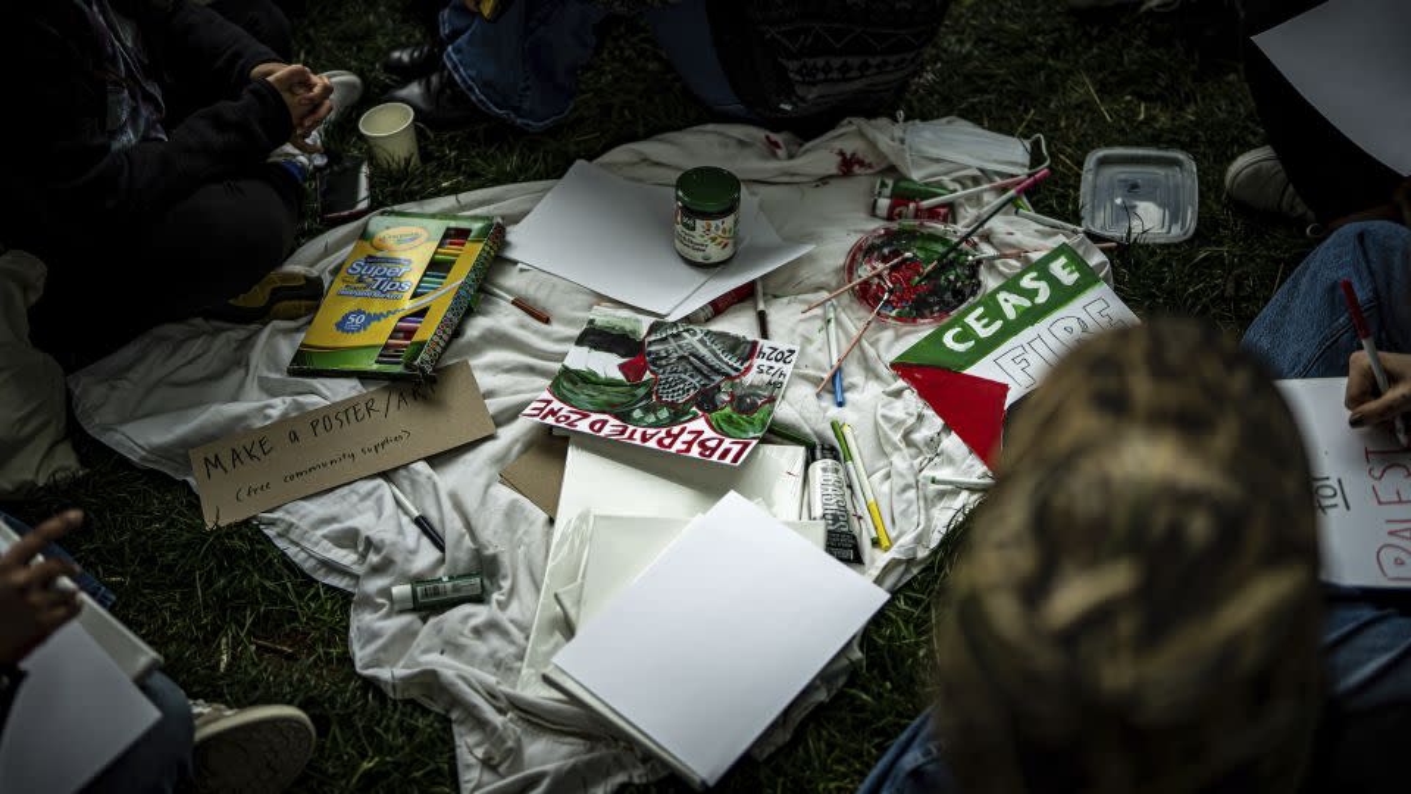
- Determine the physical width of the paint palette at (912,263). Roughly is fine.
- 15 centimeters
- Determine the physical width of the super tips marker box at (399,296). Roughly is fine.
- 15 centimeters
- How far away does the pen on fabric at (866,487) sit from the point where this was shot? Roughly is fine.
- 122 centimeters
